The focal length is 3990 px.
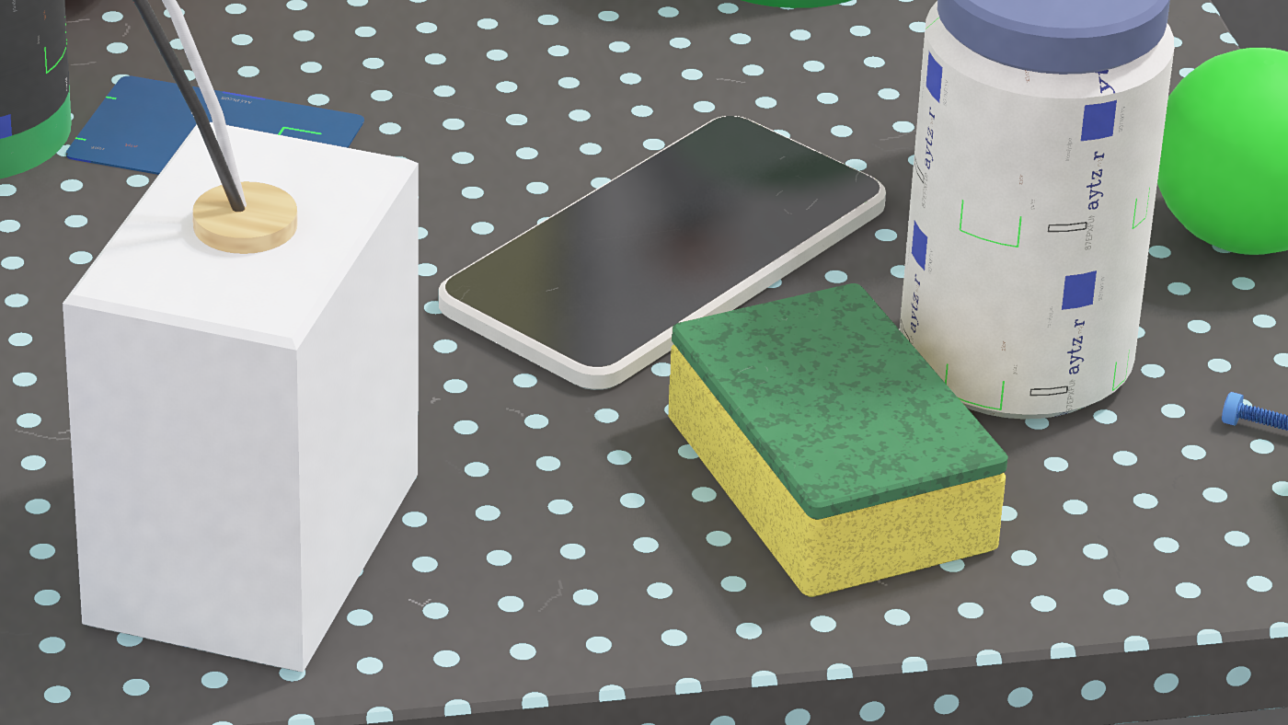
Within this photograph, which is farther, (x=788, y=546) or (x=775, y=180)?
(x=775, y=180)

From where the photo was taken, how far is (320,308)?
1036 mm

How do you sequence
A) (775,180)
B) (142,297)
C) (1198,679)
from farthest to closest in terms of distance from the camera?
1. (775,180)
2. (1198,679)
3. (142,297)

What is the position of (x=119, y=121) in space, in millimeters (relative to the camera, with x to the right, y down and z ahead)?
(-173, -79, 1313)

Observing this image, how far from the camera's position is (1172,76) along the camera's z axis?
136.1cm

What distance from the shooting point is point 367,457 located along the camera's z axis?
43.45 inches

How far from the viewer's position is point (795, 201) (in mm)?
1273

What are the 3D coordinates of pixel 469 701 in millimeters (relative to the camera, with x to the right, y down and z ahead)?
(-47, 92, 1078)

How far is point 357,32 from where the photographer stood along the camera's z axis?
136.7 centimetres

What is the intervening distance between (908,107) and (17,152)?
11.66 inches

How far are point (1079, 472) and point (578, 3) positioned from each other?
0.307m

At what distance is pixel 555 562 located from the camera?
112.9 cm

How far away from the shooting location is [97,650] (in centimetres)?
109.1

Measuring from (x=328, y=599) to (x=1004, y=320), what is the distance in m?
0.220

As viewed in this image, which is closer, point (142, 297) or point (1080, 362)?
point (142, 297)

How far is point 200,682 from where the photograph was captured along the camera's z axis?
1081 millimetres

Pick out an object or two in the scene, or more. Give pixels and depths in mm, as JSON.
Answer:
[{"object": "sponge", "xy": [835, 439], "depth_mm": 1124}]

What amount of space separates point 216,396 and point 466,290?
19.9cm
